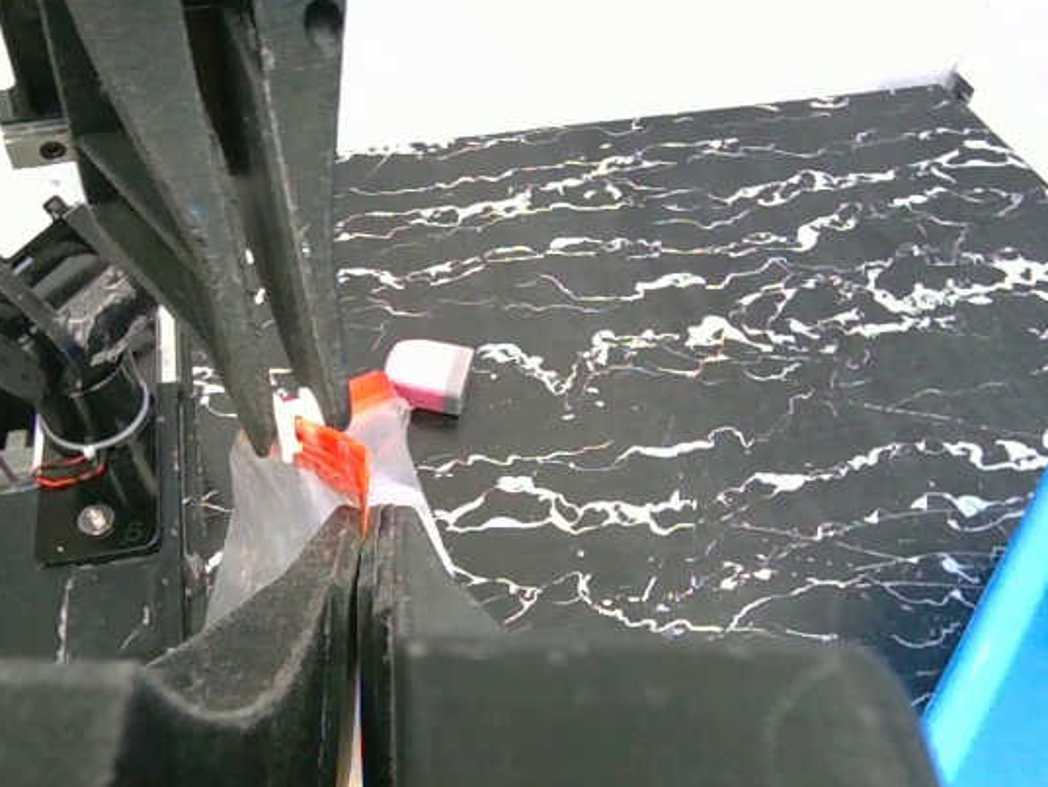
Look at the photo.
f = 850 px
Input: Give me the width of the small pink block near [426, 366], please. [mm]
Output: I'd say 53 mm.
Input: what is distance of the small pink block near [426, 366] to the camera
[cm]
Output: That's 53 cm.
